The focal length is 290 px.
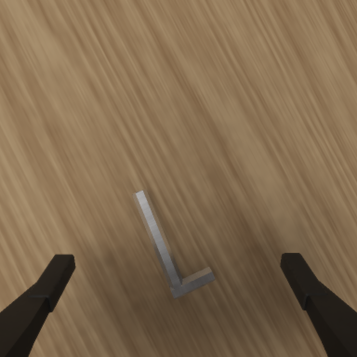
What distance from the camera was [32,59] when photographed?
160mm

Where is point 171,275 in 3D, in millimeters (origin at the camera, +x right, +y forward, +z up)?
(-4, 152, -51)

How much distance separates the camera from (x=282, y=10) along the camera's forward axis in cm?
18.3

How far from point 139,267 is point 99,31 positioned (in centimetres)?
13.5

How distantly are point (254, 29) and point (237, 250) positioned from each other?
0.14 meters

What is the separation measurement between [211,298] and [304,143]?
4.22 inches

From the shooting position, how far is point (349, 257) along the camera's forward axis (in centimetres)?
17.3

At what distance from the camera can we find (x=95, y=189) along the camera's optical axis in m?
0.16

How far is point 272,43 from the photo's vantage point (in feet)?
0.59

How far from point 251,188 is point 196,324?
8.2cm

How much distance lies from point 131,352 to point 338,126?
0.587 ft

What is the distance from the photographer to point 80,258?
0.15m

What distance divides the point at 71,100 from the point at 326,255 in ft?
0.57

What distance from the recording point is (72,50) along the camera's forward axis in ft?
0.54

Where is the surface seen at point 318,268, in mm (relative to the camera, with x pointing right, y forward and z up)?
(83, 170, -53)

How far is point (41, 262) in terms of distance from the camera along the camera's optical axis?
15.1 centimetres

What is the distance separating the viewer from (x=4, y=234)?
14.9 cm

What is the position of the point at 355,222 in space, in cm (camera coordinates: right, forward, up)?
(10.9, 17.6, -2.7)
